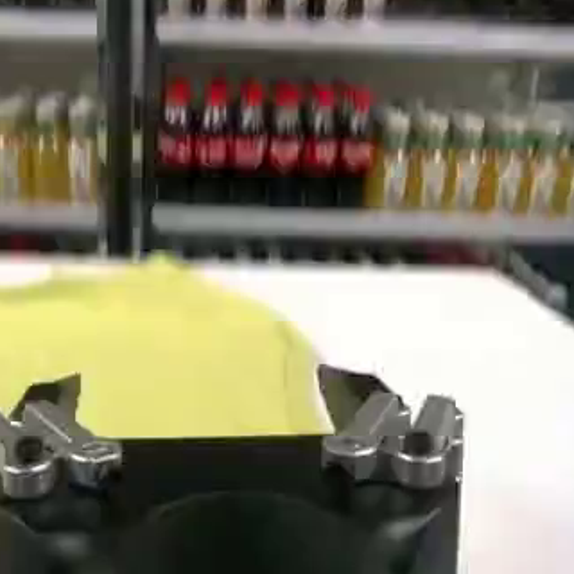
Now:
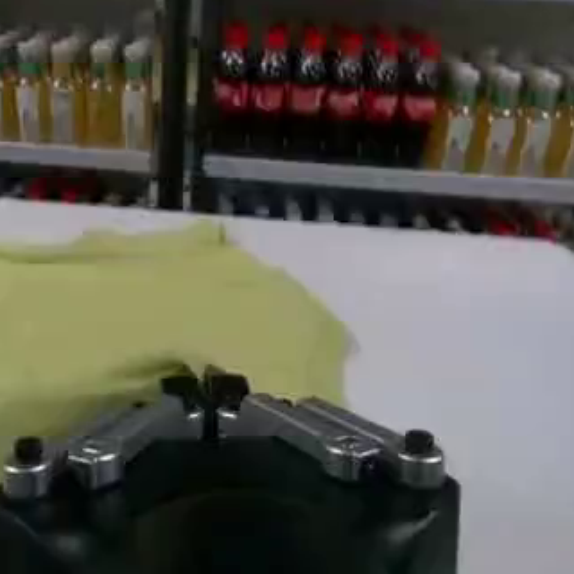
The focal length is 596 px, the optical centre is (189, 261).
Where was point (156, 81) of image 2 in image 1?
[102, 138]
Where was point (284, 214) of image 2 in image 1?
[235, 261]
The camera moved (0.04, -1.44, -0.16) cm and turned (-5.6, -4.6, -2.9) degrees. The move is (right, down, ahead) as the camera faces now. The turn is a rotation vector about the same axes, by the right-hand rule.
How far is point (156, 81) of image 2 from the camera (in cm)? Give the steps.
In image 1: (102, 138)
Lens distortion: small
Without the rotation = (102, 138) rotated by (5.6, 4.6, 2.9) degrees = (157, 74)
Shift in y = 74 - 81 = -7 px, too small to triangulate
Depth by eye ~ 105.6 cm
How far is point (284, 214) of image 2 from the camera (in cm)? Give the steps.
In image 1: (235, 261)
Lens distortion: small
Without the rotation = (235, 261) rotated by (5.6, 4.6, 2.9) degrees = (285, 206)
Shift in y = 206 - 214 = -8 px, too small to triangulate
Depth by eye ~ 131.6 cm
